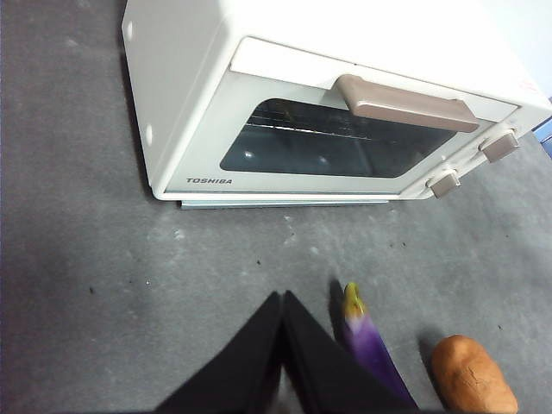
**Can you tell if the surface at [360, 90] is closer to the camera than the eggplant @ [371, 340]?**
yes

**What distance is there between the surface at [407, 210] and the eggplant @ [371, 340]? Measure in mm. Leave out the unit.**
225

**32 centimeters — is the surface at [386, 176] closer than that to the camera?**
no

